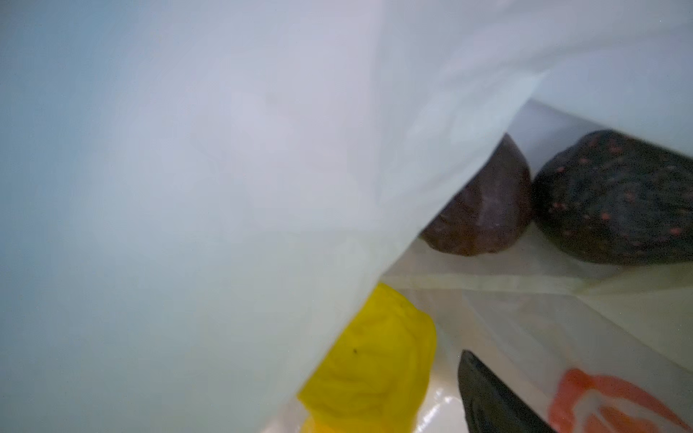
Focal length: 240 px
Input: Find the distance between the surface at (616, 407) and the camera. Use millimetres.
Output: 109
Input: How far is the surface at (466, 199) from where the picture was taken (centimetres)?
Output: 11.0
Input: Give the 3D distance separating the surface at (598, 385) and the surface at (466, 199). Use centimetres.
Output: 10.2
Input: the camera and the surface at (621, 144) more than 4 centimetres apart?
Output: yes
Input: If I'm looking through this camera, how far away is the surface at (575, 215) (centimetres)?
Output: 9.5
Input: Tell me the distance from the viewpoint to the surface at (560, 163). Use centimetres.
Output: 10.3
